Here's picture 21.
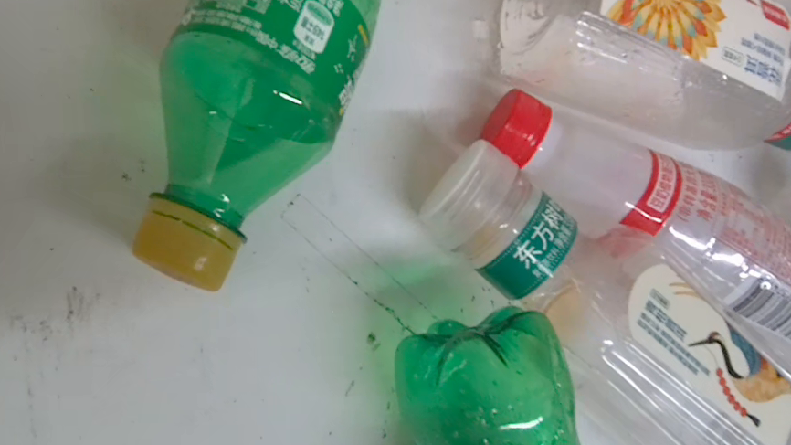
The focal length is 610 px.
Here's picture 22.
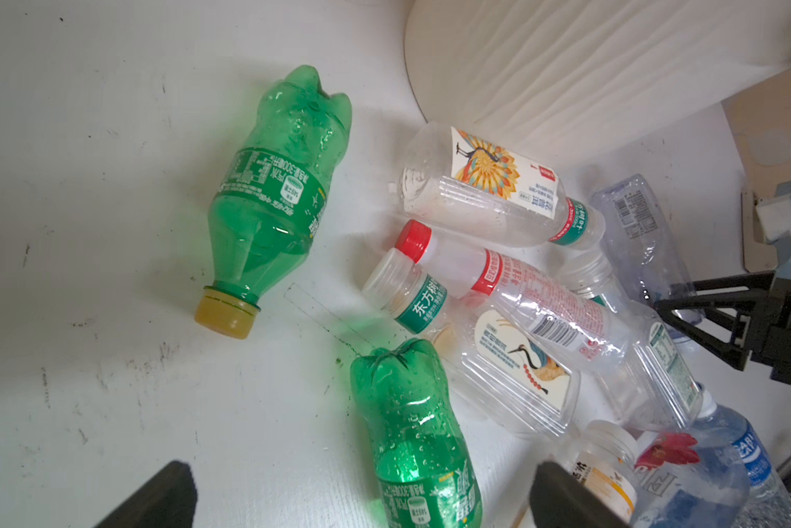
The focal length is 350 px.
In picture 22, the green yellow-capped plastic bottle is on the left.
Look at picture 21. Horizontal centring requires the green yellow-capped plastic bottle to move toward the right.
